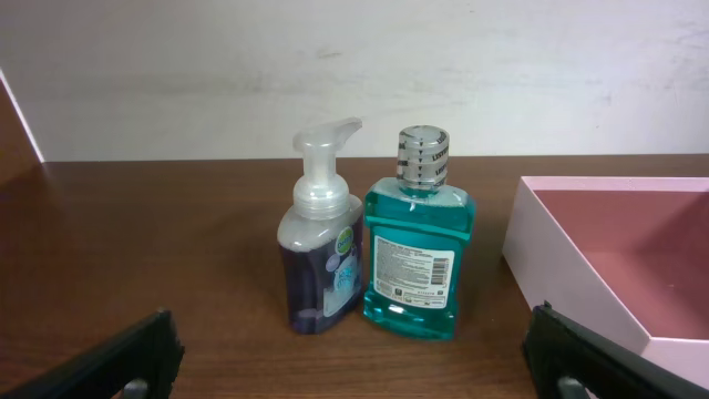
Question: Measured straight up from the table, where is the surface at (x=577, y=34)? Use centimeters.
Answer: 19.5

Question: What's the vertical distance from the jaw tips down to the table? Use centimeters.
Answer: 17.4

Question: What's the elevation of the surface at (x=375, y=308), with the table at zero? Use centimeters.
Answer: 2.4

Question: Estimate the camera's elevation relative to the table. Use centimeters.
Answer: 25.0

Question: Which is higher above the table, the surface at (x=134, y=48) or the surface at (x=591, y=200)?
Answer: surface at (x=134, y=48)

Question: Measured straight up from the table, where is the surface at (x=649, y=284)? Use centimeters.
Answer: 0.0

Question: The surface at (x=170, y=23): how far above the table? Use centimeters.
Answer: 21.9

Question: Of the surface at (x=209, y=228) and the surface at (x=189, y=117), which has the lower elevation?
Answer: surface at (x=209, y=228)

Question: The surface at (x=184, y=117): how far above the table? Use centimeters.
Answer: 7.5

